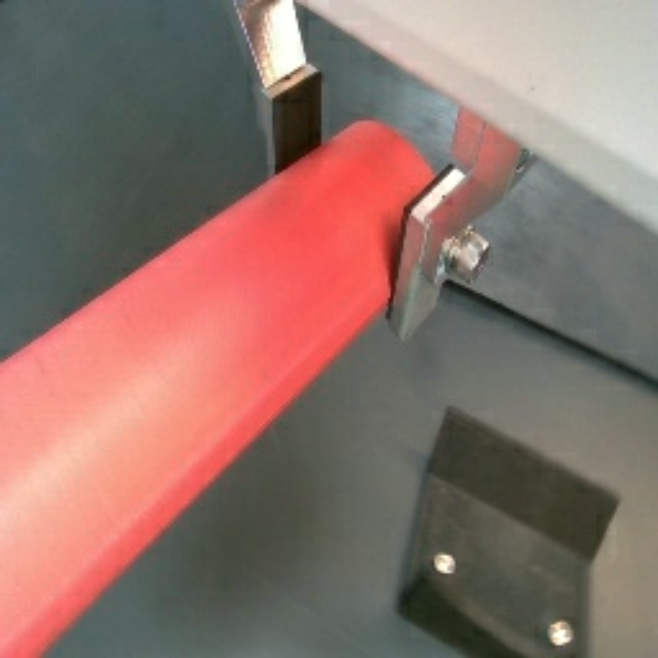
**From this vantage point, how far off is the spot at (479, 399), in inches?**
Estimated at 13.4 in.

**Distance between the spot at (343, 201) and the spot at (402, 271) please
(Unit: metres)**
Looks like 0.025 m.

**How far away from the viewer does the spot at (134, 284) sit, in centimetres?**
Maybe 11.0 cm.

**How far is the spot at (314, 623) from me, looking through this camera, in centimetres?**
It's roughly 25.6 cm from the lens.

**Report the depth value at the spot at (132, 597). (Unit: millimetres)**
Estimated at 256 mm.

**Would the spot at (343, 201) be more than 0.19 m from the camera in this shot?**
no

